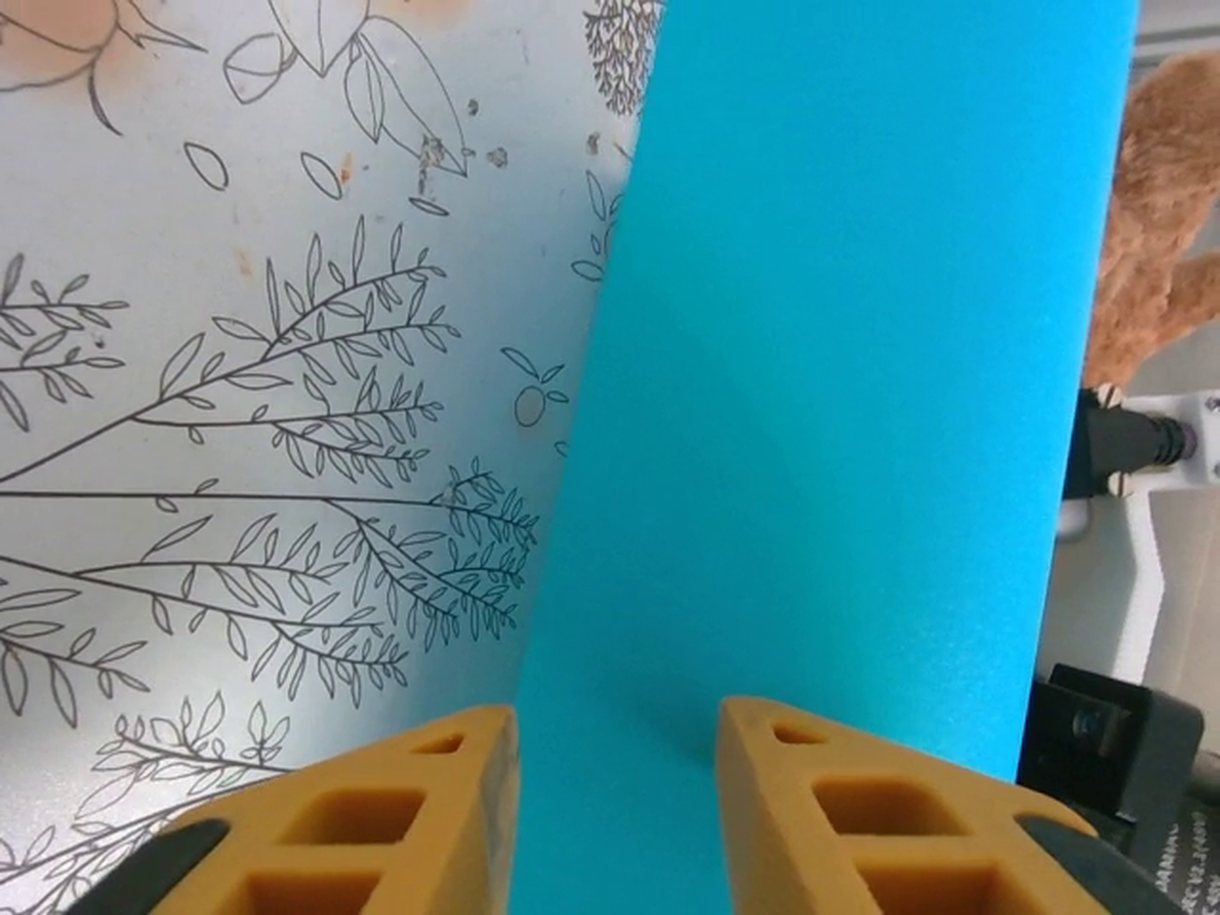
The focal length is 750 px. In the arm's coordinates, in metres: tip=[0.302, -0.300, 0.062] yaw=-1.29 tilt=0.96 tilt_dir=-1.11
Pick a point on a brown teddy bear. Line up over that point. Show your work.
Brown teddy bear: at (1154, 294)
Spot straight below the gripper: (361, 622)
Gap right in the picture ≈ 0.445 m
Gap up in the picture ≈ 0.020 m
Picture right, in the arm's axes = (cos(yaw), sin(yaw)) = (cos(-1.29), sin(-1.29)) = (0.277, -0.961)
Picture up, in the arm's axes = (-sin(yaw), cos(yaw)) = (0.961, 0.277)
Move = gap right · picture right + gap up · picture up = 0.445 · (0.277, -0.961) + 0.020 · (0.961, 0.277) = (0.142, -0.422) m
New position = tip + move = (0.302, -0.300) + (0.142, -0.422) = (0.444, -0.722) m
Distance to move = √(0.142² + (-0.422)²) = 0.445 m
Lined up to begin with (within 0.02 m)? 0.445 ≥ 0.02, so no
